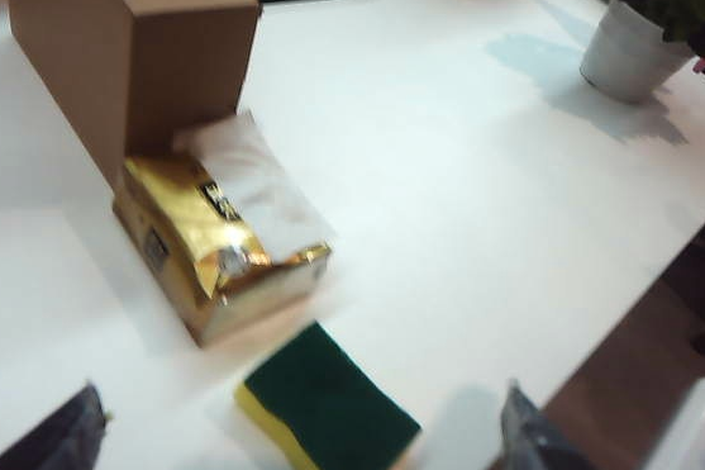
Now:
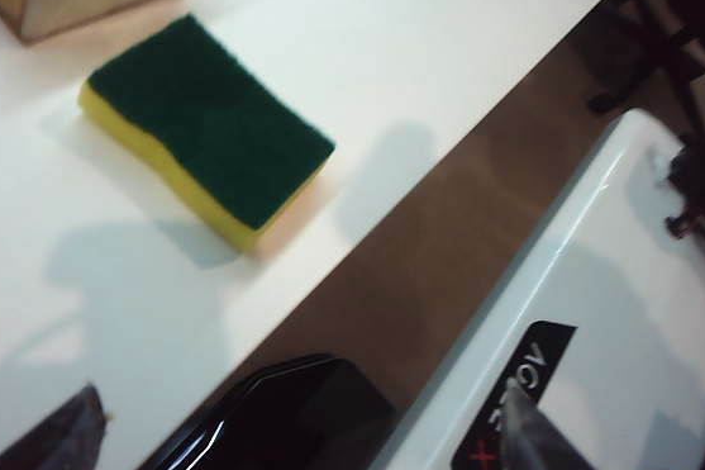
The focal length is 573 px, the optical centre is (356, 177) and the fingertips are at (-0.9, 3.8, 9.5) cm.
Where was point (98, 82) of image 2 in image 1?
[250, 382]
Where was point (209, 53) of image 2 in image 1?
[328, 351]
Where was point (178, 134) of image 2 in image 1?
[301, 420]
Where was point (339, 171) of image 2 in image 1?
[424, 447]
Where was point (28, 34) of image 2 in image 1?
[204, 341]
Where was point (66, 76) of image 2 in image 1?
[225, 371]
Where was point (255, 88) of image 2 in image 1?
[359, 378]
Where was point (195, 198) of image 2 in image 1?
out of view
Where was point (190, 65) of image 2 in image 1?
[314, 362]
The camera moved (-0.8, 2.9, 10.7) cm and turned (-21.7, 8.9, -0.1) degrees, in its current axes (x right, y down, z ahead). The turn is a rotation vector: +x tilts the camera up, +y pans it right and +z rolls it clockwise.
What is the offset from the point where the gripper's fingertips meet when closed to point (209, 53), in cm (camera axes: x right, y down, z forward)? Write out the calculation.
Same point in image 1: (328, 351)
Lens distortion: small
Corrected for the turn = (328, 351) rotated by (21.7, -8.9, 0.1) degrees = (239, 129)
Parallax in y = 129 - 53 = 76 px
Pixels from centre = 129 - 177 = -48 px
Depth = (focal length · move down - pixels from centre · move ahead) / parallax = (573 · 2.9 - (-48) · 10.7) / 76 = (1661.7 - (-513.6)) / 76 = 2175.3 / 76 = 28.6 cm
Right of the camera = (x - centre x) · depth / focal length = (209 - 356) · 28.6 / 573 = -7.3 cm
Down from the camera = (y - centre y) · depth / focal length = (53 - 177) · 28.6 / 573 = -6.2 cm
From the fingertips = (right, down, depth) - fingertips = (-7.3, -6.2, 28.6) - (-0.9, 3.8, 9.5) = (-6.4, -10.0, 19.1) cm
Between the fingers? no
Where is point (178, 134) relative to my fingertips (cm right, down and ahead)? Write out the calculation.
Same point in image 1: (301, 420)
Lens distortion: small
Corrected for the turn = (301, 420) rotated by (21.7, -8.9, 0.1) degrees = (216, 192)
Parallax in y = 192 - 134 = 58 px
Pixels from centre = 192 - 177 = 15 px
Depth = (focal length · move down - pixels from centre · move ahead) / parallax = (573 · 2.9 - 15 · 10.7) / 58 = (1661.7 - 160.5) / 58 = 1501.2 / 58 = 25.9 cm
Right of the camera = (x - centre x) · depth / focal length = (178 - 356) · 25.9 / 573 = -8.0 cm
Down from the camera = (y - centre y) · depth / focal length = (134 - 177) · 25.9 / 573 = -1.9 cm
From the fingertips = (right, down, depth) - fingertips = (-8.0, -1.9, 25.9) - (-0.9, 3.8, 9.5) = (-7.1, -5.7, 16.4) cm
Between the fingers? no
